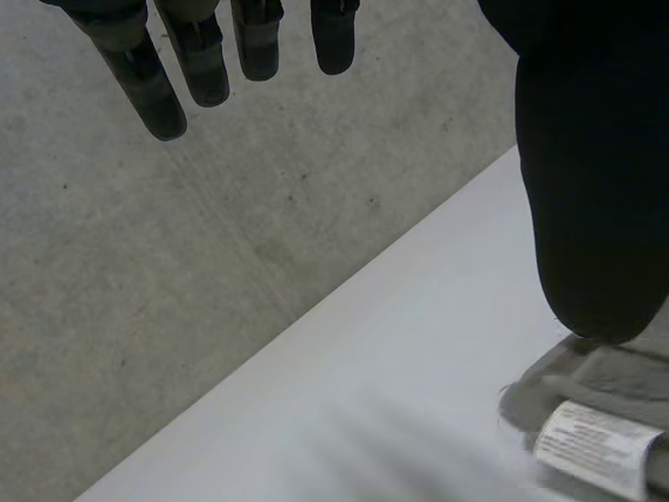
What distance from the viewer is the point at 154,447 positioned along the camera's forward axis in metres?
0.564

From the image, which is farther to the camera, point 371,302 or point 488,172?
point 488,172

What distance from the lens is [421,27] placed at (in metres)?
0.782

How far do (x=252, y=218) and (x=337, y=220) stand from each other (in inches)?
5.22

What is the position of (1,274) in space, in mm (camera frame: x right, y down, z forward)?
(-384, 27, 540)

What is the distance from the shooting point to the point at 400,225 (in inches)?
29.68

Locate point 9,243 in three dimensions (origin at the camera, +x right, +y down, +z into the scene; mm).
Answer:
(-378, -8, 544)

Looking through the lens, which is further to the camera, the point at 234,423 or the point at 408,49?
the point at 408,49

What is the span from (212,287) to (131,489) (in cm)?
25.2

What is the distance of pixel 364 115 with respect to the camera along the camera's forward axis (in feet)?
2.406

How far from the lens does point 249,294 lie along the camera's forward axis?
65.4 centimetres

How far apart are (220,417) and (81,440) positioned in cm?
18.3

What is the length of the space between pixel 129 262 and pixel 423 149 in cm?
49.2

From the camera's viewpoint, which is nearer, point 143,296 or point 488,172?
point 143,296

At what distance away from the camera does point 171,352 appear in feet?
2.001

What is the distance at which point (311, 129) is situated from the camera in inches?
27.48

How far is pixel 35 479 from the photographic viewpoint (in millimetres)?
547
